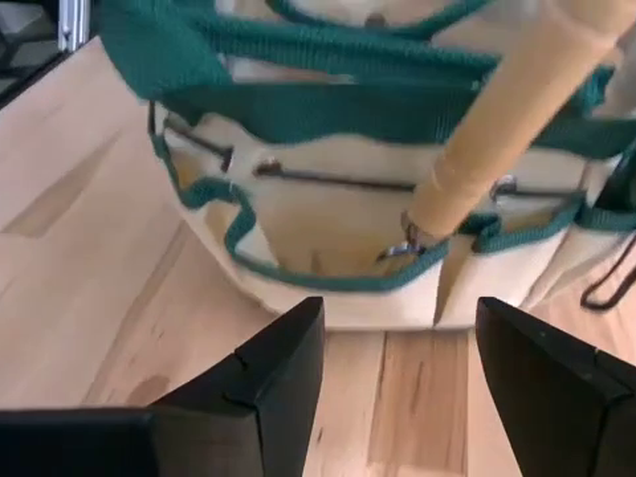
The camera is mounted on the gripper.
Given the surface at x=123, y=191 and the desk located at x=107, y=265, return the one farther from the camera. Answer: Checking the surface at x=123, y=191 against the desk located at x=107, y=265, the farther from the camera turns out to be the surface at x=123, y=191.
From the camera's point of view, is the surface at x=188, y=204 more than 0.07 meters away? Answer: Yes.
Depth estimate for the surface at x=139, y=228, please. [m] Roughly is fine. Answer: The distance between the lens and the surface at x=139, y=228 is 0.29 meters.
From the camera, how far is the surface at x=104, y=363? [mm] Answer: Measured from the camera, the surface at x=104, y=363 is 231 millimeters away.
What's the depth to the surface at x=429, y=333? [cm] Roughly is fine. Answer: Measured from the camera, the surface at x=429, y=333 is 22 centimeters away.
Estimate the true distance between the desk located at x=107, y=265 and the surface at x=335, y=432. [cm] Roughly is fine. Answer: The distance separating the desk located at x=107, y=265 and the surface at x=335, y=432 is roughly 17 centimeters.
